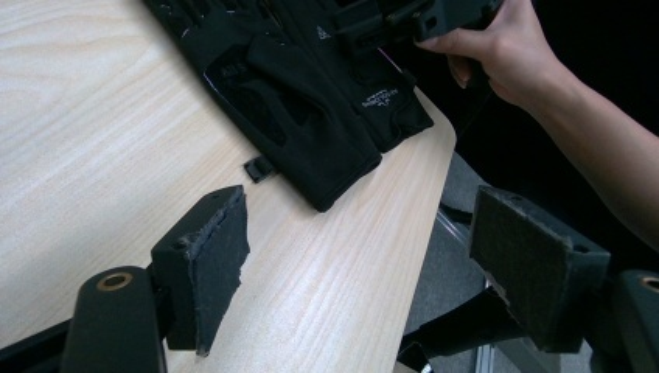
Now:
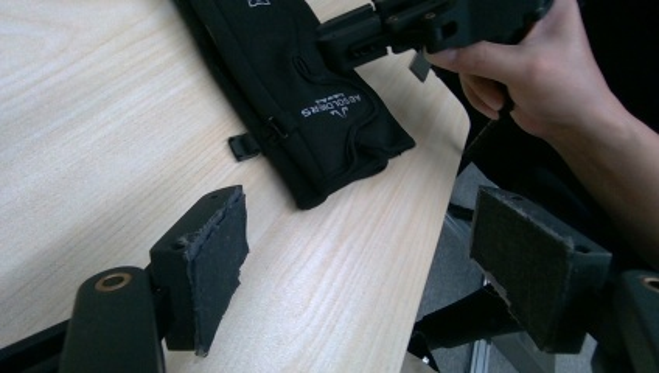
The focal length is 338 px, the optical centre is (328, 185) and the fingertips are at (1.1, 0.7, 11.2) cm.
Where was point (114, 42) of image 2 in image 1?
[104, 90]
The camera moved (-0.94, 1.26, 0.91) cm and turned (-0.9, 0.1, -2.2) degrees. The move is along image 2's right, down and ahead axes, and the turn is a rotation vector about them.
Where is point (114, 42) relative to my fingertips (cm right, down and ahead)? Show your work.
Match in image 1: (104, 90)
Lens distortion: small
With the camera's turn undone = (104, 90) rotated by (0.9, -0.1, 2.2) degrees = (106, 76)
Parallax in y = 76 − 42 = 34 px
Pixels from centre = 76 − 185 = -109 px
Depth = (focal length × move down − pixels from centre × move ahead) ÷ parallax = (338 × 1.26 − (-109) × 0.91) ÷ 34 = (425.88 − (-99.19)) ÷ 34 = 525.07 ÷ 34 = 15.4 cm
Right of the camera ≈ -9.9 cm
Down from the camera ≈ -6.6 cm
Offset = (right, down, depth) − fingertips = (-9.9, -6.6, 15.4) − (1.1, 0.7, 11.2) = (-11.0, -7.3, 4.2) cm
Between the fingers? no
